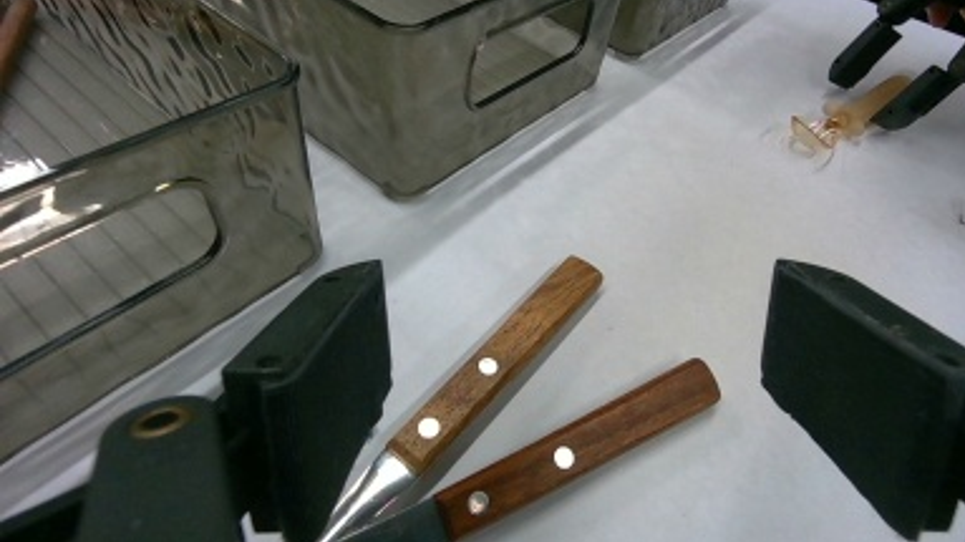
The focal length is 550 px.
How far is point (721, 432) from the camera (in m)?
0.18
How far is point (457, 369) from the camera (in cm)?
18.1
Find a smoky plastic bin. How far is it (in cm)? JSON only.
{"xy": [447, 44], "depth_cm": 18.5}
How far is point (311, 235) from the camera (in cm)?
18.8
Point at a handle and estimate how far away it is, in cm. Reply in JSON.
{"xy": [575, 449], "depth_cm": 15.8}
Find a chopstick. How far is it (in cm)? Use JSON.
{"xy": [28, 6], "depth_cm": 25.7}
